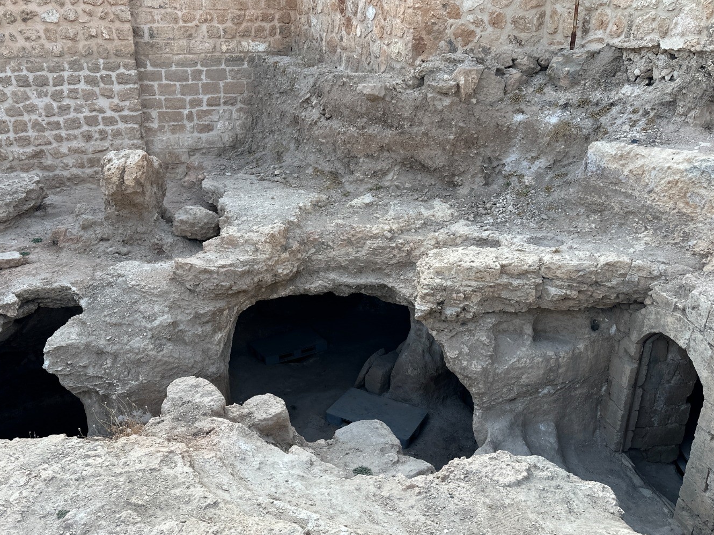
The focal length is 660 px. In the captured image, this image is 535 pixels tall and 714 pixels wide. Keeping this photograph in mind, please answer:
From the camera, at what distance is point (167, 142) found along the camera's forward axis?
10.2 meters

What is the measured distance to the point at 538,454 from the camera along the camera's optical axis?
20.8ft

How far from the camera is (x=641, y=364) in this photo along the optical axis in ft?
20.4

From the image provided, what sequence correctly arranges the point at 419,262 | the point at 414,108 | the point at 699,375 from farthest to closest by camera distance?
the point at 414,108, the point at 419,262, the point at 699,375

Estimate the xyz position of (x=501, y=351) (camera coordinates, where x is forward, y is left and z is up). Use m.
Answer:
(6.23, -1.36, -0.80)

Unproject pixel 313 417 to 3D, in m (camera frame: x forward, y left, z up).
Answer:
(8.36, 0.56, -1.93)

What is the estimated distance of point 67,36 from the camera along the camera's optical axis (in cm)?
907

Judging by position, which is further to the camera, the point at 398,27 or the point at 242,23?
the point at 242,23

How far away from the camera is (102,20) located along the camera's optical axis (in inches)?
361

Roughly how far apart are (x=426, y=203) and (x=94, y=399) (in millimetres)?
4098

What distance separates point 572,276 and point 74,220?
19.6 ft

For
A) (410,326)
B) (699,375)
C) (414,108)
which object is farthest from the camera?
(410,326)

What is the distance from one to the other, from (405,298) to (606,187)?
7.38 feet

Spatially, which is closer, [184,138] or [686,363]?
[686,363]

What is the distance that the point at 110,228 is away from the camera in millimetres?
7533

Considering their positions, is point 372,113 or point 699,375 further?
point 372,113

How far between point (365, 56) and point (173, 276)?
3.87m

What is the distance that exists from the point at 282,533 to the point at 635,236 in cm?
447

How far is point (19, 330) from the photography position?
343 inches

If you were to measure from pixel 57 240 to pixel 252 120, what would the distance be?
3.88m

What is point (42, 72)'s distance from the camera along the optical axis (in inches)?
358

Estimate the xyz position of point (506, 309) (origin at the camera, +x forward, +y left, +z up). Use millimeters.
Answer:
(6087, -1373, -386)

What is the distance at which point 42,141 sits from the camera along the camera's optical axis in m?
9.40
